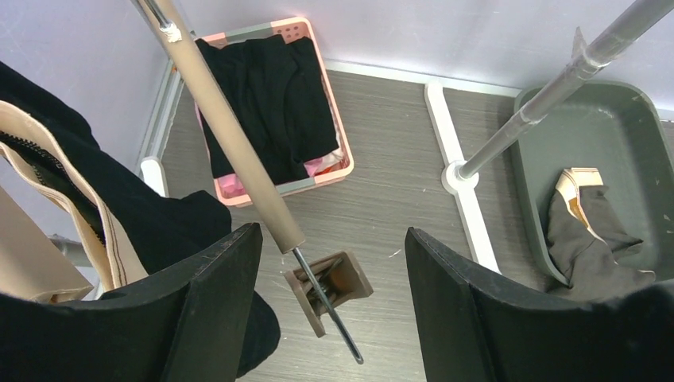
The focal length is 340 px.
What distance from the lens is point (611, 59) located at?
254 millimetres

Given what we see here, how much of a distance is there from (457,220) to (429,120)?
7.62 inches

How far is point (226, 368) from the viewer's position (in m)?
0.105

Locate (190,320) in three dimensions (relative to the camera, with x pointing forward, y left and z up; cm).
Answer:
(7.8, 3.4, -2.9)

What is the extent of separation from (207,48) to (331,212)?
0.334 metres

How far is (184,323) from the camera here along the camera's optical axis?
76 mm

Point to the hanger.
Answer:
(231,134)

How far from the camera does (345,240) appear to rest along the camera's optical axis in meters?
0.582

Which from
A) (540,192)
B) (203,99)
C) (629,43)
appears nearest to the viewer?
(203,99)

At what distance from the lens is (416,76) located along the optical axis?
2.194 feet

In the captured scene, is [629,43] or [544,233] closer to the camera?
[629,43]

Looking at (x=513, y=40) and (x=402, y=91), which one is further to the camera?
(x=402, y=91)

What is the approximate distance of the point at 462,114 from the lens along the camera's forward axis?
65.3 centimetres

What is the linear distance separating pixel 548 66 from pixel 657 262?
0.384 metres

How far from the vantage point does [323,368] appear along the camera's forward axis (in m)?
0.530

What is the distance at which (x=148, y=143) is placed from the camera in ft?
2.073

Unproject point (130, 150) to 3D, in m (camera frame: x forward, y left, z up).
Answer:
(0.618, 0.373, 0.077)

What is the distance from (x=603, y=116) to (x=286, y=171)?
0.616 metres
